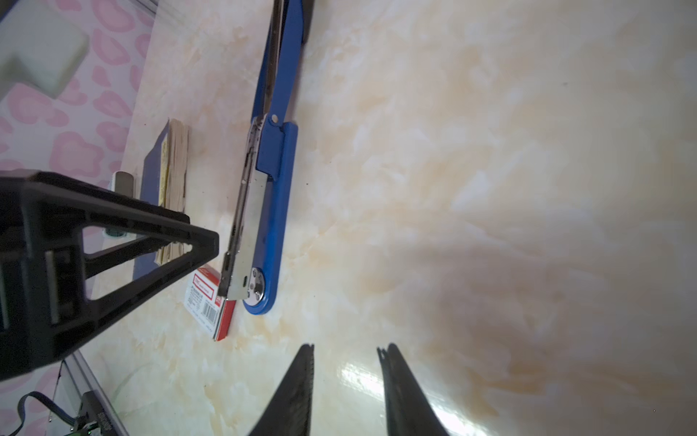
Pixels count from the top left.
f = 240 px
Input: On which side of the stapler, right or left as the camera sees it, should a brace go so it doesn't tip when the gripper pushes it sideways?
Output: left
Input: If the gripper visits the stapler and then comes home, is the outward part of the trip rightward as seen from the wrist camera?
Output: no
